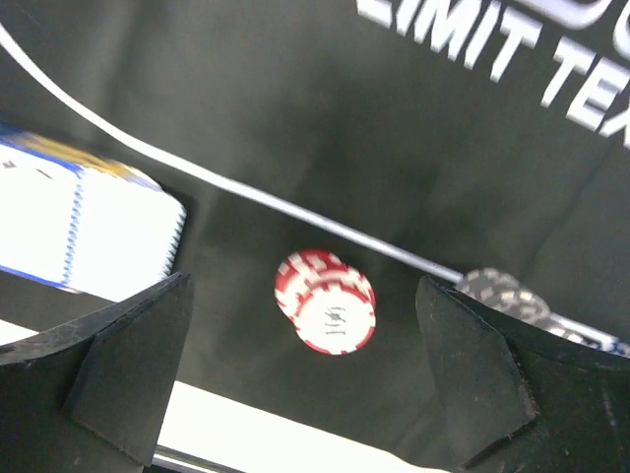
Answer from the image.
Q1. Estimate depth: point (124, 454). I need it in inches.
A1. 3.7 in.

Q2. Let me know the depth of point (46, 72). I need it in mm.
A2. 173 mm.

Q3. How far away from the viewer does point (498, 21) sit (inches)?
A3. 6.4 in.

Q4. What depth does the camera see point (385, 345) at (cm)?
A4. 22.2 cm.

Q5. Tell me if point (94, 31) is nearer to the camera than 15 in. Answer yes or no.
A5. Yes.

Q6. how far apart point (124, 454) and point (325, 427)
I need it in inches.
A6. 6.9 in.

